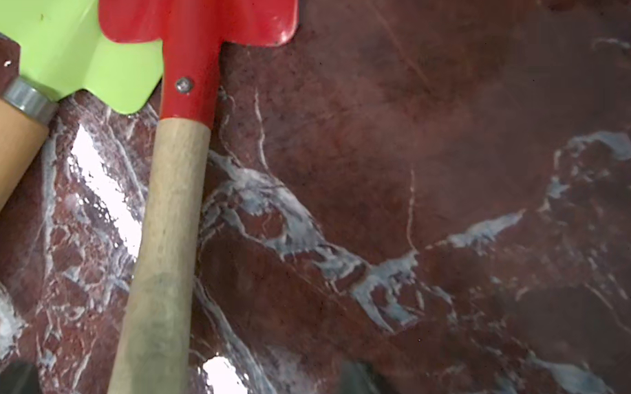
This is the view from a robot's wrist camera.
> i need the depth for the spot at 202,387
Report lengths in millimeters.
163
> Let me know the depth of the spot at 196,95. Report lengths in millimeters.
139
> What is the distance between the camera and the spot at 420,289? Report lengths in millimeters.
163
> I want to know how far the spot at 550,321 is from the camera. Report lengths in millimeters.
165
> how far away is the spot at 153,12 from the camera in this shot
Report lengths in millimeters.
146
